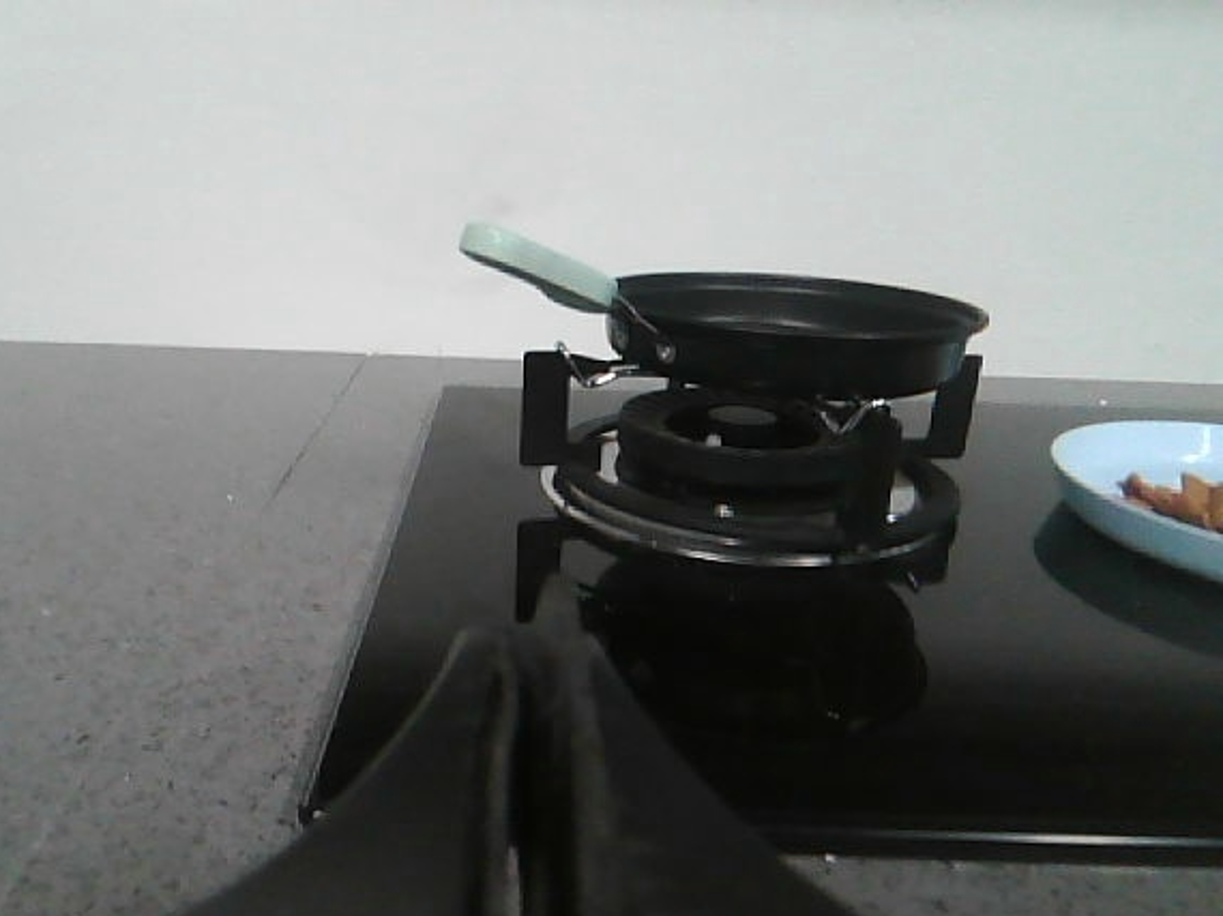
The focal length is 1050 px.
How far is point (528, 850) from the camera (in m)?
0.099
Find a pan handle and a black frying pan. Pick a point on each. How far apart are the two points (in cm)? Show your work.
Pan handle: at (567, 279), depth ~ 38.5 cm
Black frying pan: at (696, 331), depth ~ 39.0 cm
Difference across the image ~ 5.1 cm
Depth difference = 39.0 - 38.5 = 0.5 cm
Straight-line distance = sqrt(difference across the image**2 + depth difference**2) = sqrt(5.1**2 + 0.5**2) = 5.1 cm
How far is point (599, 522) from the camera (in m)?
0.422
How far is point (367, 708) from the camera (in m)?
0.299
